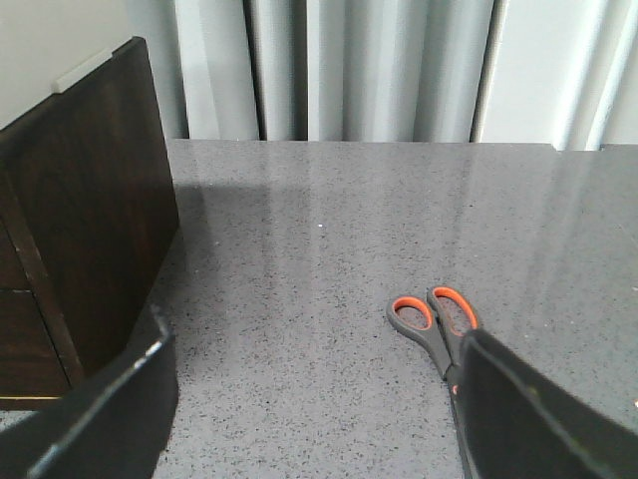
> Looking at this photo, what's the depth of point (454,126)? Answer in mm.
758
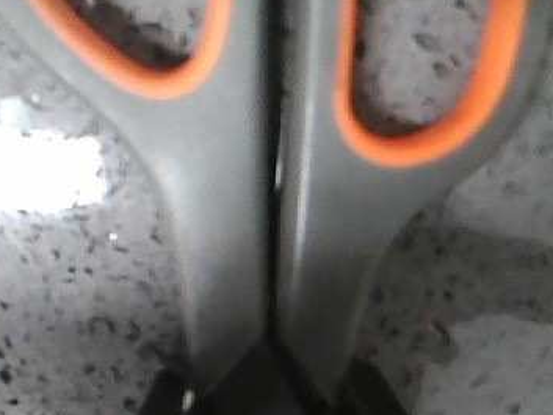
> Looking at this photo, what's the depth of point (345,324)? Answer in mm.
113
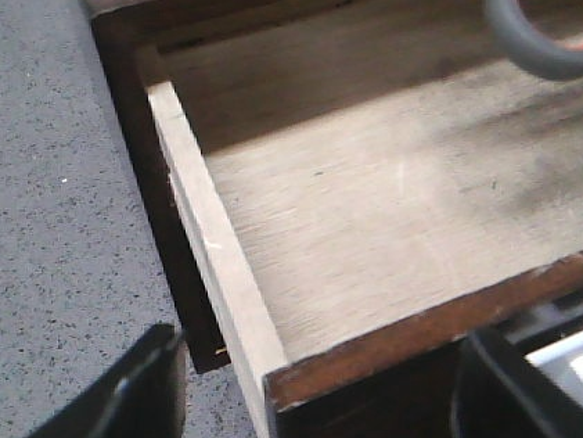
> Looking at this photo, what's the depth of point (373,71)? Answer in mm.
318
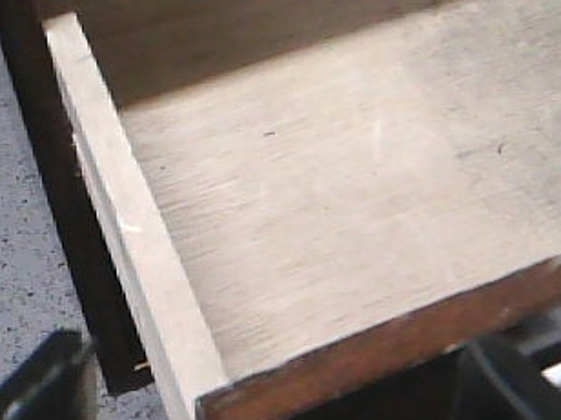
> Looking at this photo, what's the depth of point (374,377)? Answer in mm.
149
